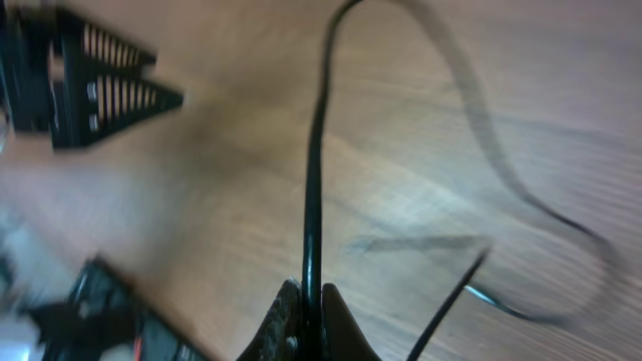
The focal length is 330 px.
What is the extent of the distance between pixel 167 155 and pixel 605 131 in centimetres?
53.2

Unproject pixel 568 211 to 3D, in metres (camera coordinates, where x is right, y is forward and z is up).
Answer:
(0.224, 0.289, -0.029)

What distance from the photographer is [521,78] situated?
1.028 feet

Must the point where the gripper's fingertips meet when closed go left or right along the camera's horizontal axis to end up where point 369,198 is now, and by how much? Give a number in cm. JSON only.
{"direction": "right", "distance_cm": 5.8}

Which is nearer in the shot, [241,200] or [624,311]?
[624,311]

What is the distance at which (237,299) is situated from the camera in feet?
1.42

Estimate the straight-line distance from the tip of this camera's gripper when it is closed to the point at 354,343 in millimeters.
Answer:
35

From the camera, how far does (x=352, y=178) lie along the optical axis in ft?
1.23

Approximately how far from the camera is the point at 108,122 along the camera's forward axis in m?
0.21

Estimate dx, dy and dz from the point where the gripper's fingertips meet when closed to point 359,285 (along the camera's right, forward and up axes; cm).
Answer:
(4.6, 26.6, -8.3)

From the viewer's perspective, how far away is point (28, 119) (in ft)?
0.64

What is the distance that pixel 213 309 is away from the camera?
0.45 metres

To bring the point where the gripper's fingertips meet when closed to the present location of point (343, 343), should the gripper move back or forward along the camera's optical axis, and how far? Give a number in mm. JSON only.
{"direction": "back", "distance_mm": 35}

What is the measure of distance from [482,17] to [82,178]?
0.66 m

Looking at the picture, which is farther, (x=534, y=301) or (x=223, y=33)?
(x=223, y=33)

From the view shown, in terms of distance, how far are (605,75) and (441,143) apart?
0.15 metres

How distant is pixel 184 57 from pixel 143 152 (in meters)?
0.16

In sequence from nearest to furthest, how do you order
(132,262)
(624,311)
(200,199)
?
(624,311)
(200,199)
(132,262)

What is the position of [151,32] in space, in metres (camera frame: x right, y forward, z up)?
(-0.277, 0.538, 0.244)

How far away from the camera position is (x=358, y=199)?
37.1 centimetres

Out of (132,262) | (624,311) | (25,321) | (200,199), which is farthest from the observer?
(132,262)

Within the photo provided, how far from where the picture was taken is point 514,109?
0.31 m

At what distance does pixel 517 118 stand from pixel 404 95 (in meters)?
0.11

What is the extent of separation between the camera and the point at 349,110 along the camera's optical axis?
38.4 cm

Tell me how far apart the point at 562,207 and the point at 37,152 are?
33.75 inches

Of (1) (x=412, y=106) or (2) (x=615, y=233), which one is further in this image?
(1) (x=412, y=106)

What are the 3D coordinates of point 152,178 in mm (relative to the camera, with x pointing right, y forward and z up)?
(-259, 509, 0)
